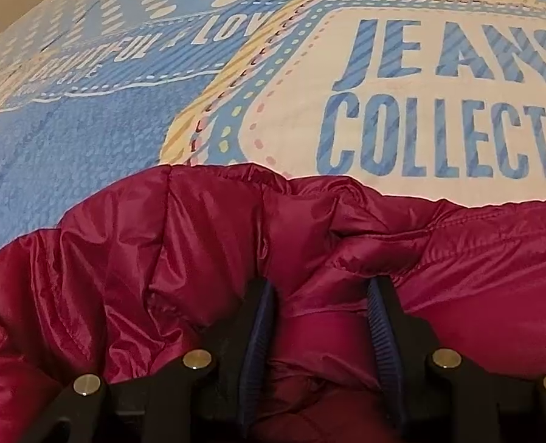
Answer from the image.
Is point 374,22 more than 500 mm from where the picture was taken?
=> no
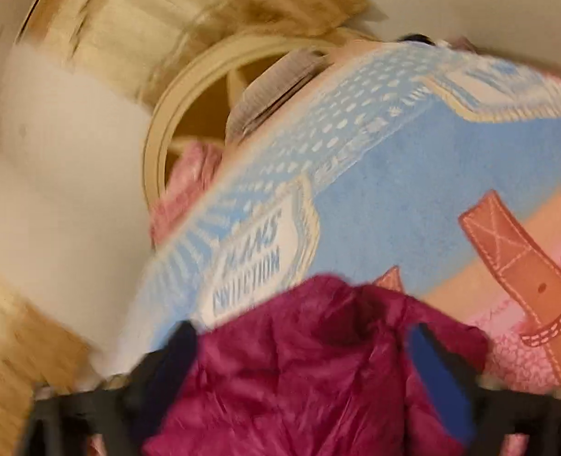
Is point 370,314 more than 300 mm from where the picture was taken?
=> no
